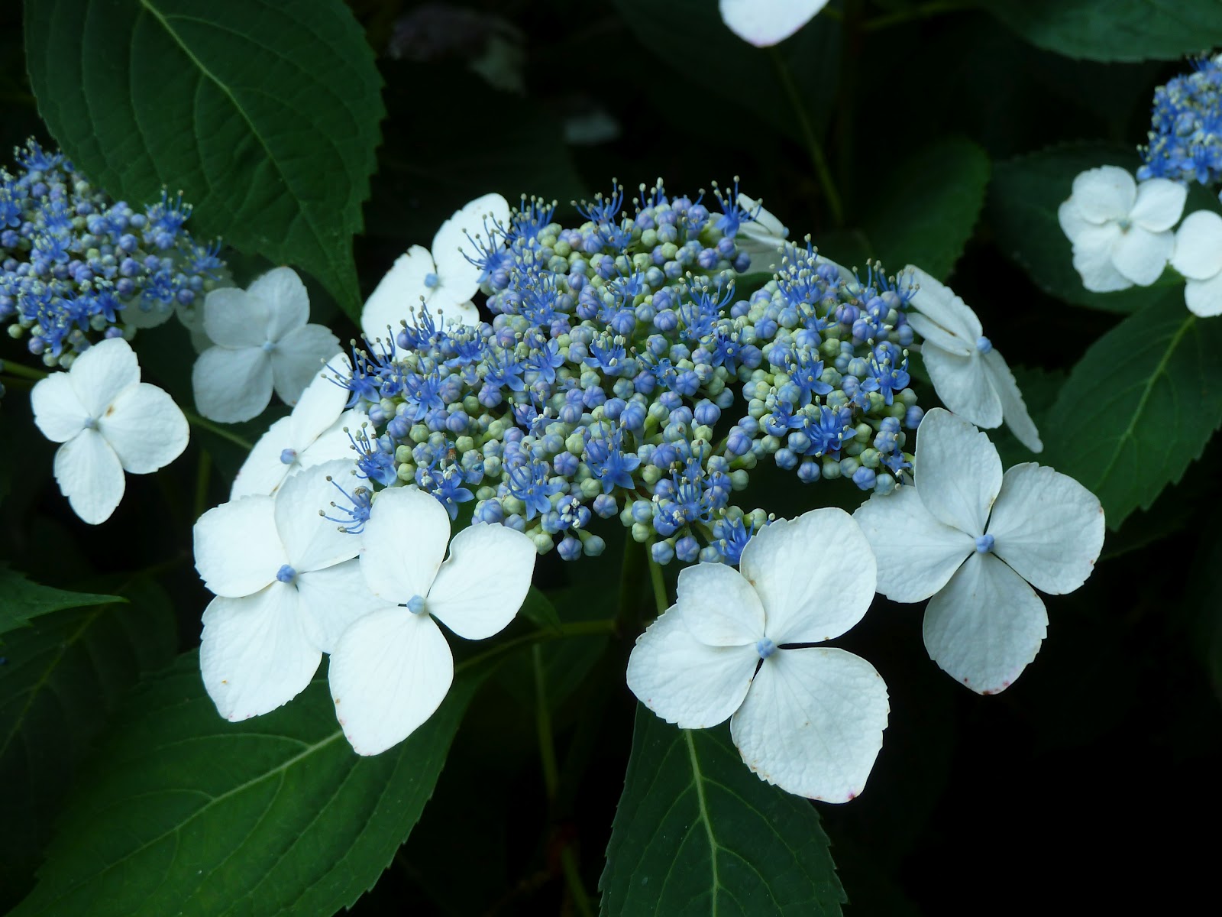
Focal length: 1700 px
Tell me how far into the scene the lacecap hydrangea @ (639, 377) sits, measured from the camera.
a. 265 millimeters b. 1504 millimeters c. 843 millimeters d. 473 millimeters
a

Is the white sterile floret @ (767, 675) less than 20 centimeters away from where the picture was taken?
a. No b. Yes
a

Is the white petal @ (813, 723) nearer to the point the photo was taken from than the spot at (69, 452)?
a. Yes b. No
a

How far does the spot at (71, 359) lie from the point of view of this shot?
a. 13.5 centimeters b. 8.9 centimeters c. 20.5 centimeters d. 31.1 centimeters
d

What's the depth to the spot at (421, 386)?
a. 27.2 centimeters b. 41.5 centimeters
a

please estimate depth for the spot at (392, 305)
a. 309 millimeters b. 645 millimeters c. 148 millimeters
a

